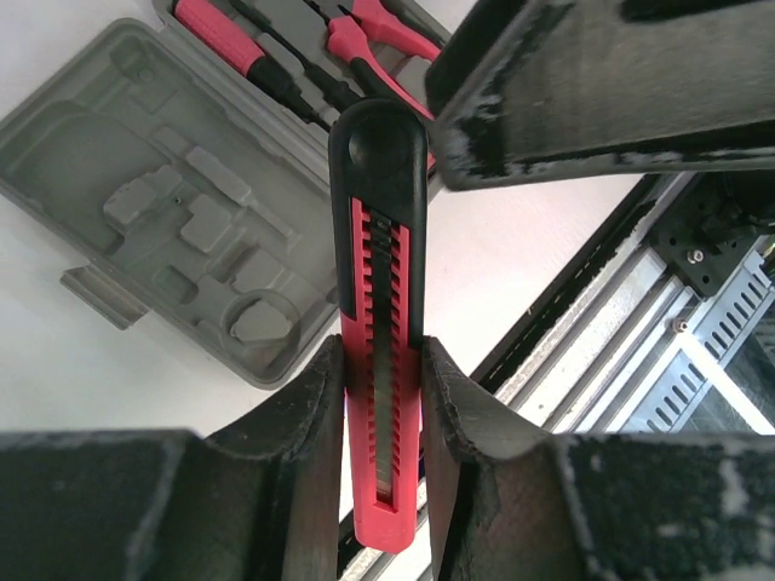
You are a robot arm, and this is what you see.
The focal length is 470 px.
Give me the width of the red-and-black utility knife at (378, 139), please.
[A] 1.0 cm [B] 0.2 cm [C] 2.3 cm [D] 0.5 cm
C
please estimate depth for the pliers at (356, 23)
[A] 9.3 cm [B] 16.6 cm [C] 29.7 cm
C
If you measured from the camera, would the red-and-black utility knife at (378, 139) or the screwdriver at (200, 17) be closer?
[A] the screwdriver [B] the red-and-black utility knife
B
